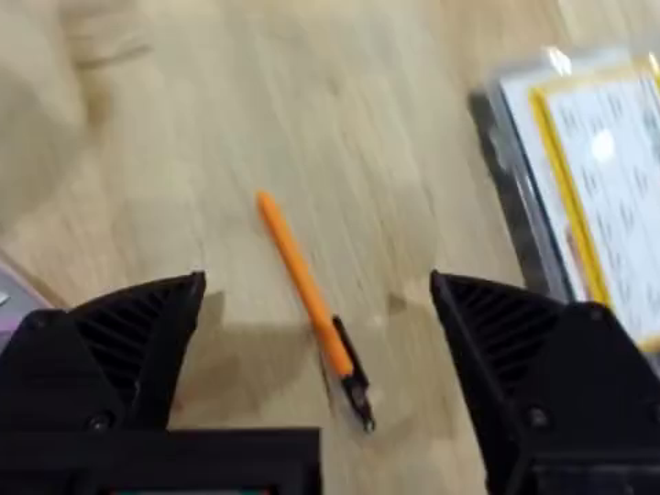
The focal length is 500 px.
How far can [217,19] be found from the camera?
303 mm

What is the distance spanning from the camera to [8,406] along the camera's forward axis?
133mm

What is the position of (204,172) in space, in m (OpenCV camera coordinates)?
(-0.073, -0.044, 0.290)

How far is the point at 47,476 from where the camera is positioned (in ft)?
0.376

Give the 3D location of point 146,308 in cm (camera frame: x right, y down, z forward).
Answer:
(-6.6, 2.2, 17.8)

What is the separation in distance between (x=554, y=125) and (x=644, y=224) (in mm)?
78

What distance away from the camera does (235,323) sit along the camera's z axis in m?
0.283

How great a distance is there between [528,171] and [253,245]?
164mm

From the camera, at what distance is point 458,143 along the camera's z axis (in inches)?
12.75

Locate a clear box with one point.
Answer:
[604, 193]

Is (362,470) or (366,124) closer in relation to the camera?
(362,470)

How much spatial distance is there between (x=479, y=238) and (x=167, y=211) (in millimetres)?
190

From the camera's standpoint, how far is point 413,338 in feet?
0.993

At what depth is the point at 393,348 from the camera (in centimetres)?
30.0

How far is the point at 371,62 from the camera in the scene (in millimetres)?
319

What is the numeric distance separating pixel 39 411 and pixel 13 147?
0.197 metres

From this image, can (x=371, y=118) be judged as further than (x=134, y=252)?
Yes
